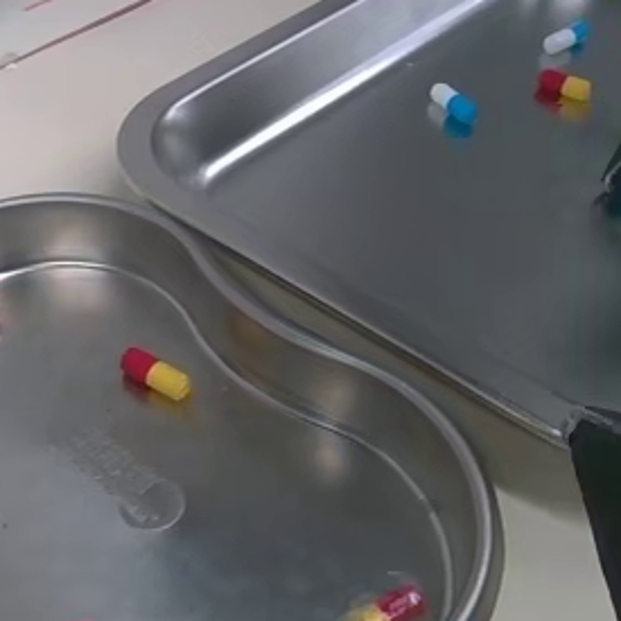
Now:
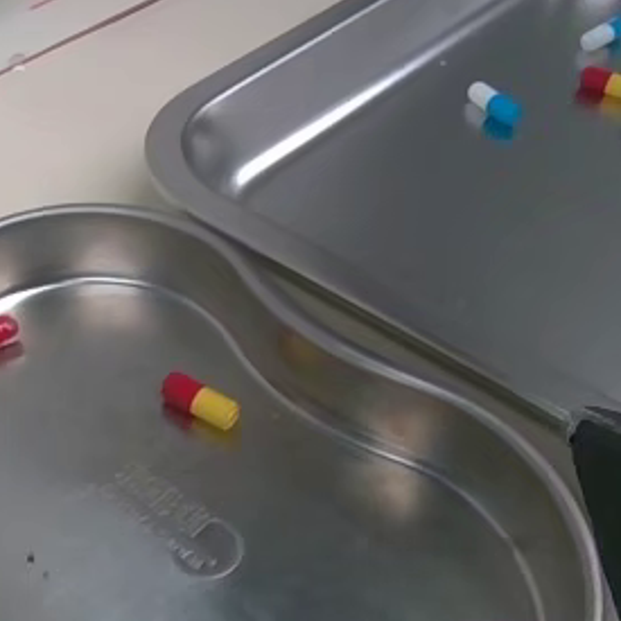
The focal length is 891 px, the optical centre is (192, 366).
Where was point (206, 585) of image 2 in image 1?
[148, 537]
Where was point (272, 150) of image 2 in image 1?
[239, 146]
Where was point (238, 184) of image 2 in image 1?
[205, 177]
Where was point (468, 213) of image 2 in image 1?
[420, 206]
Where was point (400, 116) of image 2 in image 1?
[365, 114]
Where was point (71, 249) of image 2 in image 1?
[44, 235]
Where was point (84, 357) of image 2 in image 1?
[54, 334]
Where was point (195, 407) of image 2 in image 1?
[149, 379]
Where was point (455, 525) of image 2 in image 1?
[377, 486]
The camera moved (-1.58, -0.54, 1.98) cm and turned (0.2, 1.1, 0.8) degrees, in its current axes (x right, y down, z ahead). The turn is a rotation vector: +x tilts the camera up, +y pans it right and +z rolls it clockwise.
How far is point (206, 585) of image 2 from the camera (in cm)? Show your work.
In image 1: (148, 537)
Lens distortion: small
With the camera's turn undone = (148, 537) rotated by (-0.2, -1.1, -0.8) degrees = (133, 541)
Shift in x = 133 - 206 = -73 px
Pixels from centre = 133 - 192 = -59 px
Depth = (focal length · move right - pixels from centre · move ahead) / shift = (891 · (-1.58) - (-59) · 1.98) / (-73) = (-1407.78 - (-116.82)) / (-73) = -1290.96 / (-73) = 17.7 cm
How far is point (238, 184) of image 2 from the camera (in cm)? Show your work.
In image 1: (205, 177)
Lens distortion: small
With the camera's turn undone = (205, 177) rotated by (-0.2, -1.1, -0.8) degrees = (185, 180)
Shift in x = 185 - 238 = -53 px
Pixels from centre = 185 - 192 = -7 px
Depth = (focal length · move right - pixels from centre · move ahead) / shift = (891 · (-1.58) - (-7) · 1.98) / (-53) = (-1407.78 - (-13.86)) / (-53) = -1393.92 / (-53) = 26.3 cm
